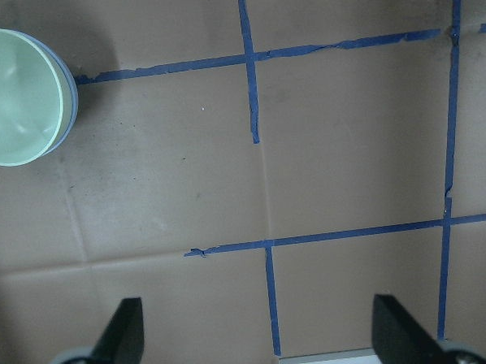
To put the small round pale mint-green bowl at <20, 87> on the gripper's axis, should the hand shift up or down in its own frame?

up

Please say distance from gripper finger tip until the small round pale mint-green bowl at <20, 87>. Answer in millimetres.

approximately 399 millimetres

